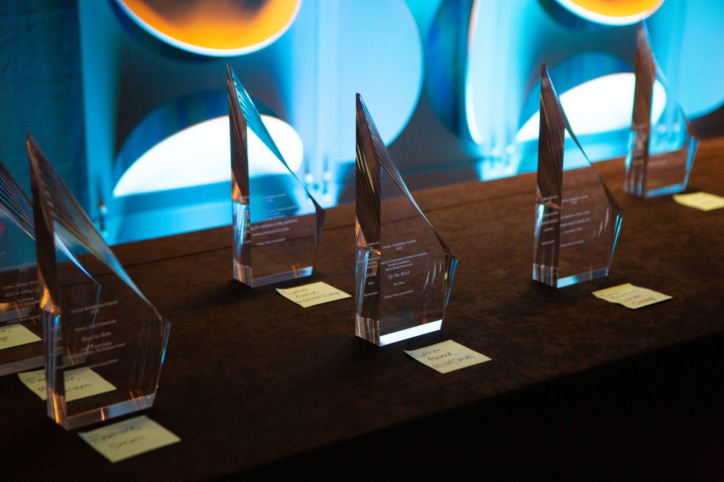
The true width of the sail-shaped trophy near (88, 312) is 0.088m.
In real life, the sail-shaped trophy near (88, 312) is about 0.243m long.
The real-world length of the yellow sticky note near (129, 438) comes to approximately 0.077m.
